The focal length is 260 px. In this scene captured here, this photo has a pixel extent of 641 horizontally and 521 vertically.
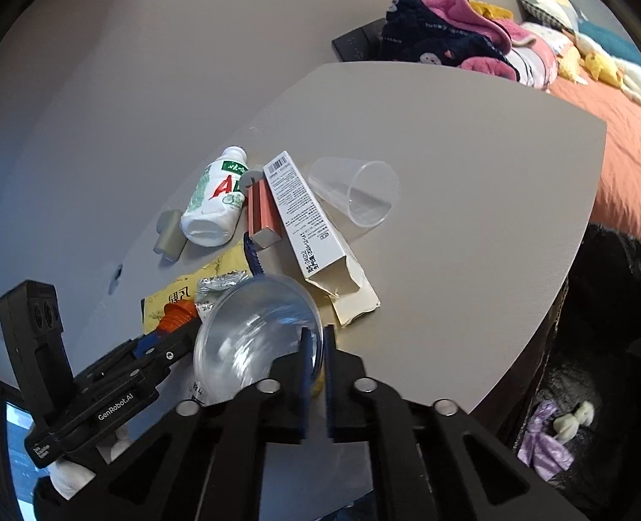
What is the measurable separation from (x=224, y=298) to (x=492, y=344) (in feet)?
0.485

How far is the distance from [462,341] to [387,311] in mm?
46

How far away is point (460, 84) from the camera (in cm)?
21.0

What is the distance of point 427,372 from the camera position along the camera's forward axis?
11.4cm

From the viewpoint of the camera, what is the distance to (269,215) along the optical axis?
0.201m

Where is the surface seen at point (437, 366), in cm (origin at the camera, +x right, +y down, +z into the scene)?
(5.9, 5.3, 11.3)

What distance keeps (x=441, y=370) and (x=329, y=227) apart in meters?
0.102

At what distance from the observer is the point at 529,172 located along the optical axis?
13.3cm

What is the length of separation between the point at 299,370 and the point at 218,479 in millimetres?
53

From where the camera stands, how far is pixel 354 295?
150 mm

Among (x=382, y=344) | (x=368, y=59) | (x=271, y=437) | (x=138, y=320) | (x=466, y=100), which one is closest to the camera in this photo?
(x=271, y=437)

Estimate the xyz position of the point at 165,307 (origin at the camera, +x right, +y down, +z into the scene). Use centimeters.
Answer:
(-11.9, 3.5, 17.3)

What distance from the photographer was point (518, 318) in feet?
0.338

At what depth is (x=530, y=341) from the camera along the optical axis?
0.322 ft

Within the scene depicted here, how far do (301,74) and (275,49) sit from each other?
0.077 meters

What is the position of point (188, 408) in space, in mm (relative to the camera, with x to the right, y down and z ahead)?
(-40, 44, 62)

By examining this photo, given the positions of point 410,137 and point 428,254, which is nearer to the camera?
point 428,254

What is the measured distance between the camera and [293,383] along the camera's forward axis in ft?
0.270

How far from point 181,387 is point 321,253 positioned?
16.7cm

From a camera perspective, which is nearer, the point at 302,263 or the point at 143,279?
the point at 302,263

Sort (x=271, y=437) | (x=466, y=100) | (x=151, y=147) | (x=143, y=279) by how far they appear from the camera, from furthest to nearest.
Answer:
1. (x=151, y=147)
2. (x=143, y=279)
3. (x=466, y=100)
4. (x=271, y=437)

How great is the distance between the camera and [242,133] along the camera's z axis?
1.262 ft

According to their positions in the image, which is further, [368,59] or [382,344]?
[368,59]
